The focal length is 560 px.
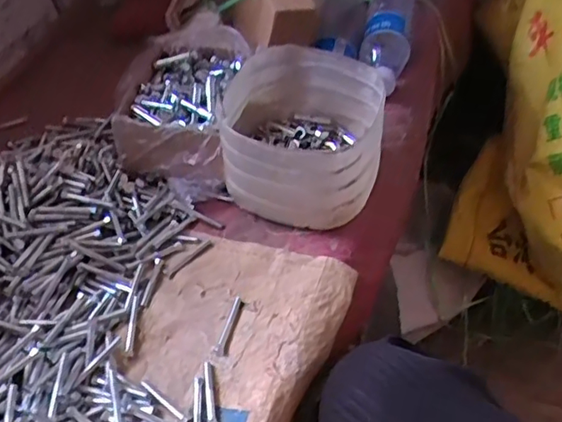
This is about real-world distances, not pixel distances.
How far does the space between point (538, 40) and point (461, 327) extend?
1.524 ft

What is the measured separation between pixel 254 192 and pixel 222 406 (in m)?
0.20

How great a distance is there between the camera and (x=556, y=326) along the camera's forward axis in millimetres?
907

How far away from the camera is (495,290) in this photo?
2.944 feet

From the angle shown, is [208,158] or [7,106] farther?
[7,106]

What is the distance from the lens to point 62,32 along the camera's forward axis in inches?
31.87

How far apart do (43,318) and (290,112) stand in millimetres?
336

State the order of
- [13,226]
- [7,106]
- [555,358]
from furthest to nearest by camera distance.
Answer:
[555,358] > [7,106] > [13,226]

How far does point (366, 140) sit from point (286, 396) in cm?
23.1

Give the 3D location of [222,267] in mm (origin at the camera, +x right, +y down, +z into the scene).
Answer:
(-58, 56, 551)

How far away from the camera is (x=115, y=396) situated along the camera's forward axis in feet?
1.52

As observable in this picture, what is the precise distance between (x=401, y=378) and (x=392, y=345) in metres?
0.04

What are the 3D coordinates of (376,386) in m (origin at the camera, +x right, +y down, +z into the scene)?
(0.074, 0.136, 0.431)

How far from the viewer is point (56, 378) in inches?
18.31

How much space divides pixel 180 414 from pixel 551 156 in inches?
25.10

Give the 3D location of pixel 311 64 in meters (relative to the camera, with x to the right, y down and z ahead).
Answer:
(0.031, -0.154, 0.584)

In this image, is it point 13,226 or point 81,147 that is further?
point 81,147

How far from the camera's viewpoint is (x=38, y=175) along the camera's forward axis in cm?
56.9

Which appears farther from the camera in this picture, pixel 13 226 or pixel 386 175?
pixel 386 175

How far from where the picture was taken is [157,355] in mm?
498

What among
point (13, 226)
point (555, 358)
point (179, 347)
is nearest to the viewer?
point (179, 347)

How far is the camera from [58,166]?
0.58 metres

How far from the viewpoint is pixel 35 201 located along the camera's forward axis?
1.866 ft
